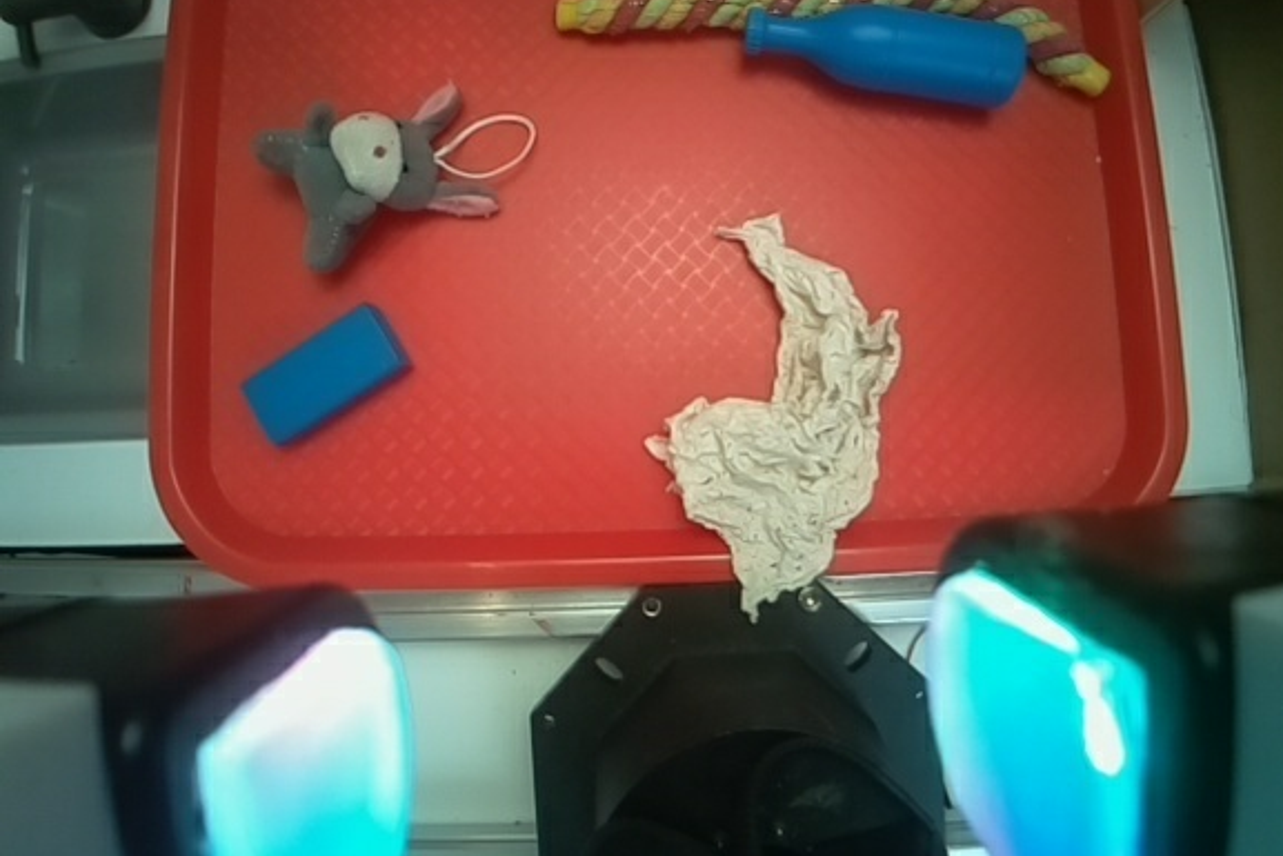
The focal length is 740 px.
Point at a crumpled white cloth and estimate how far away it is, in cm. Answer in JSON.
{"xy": [790, 414], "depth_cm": 27.9}
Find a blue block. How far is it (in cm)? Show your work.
Pixel: (325, 372)
Opposite edges: (258, 420), (393, 330)
Span in pixels = √((393 - 258)² + (420 - 330)²) = 162 px
Actual span ≈ 6.3 cm
Distance from the camera = focal length · actual span / span in pixels = 740 · 6.3 / 162 = 28.8 cm
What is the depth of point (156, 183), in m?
0.294
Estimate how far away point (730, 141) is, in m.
0.298
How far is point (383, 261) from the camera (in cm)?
28.9
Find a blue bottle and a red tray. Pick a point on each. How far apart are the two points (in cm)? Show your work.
Blue bottle: at (890, 56), depth ≈ 27.7 cm
Red tray: at (212, 161), depth ≈ 28.9 cm
Gap across the image ≈ 27.4 cm
Depth gap = 28.9 - 27.7 = 1.2 cm
Distance = √(gap across the image² + depth gap²) = √(27.4² + 1.2²) = 27.4 cm
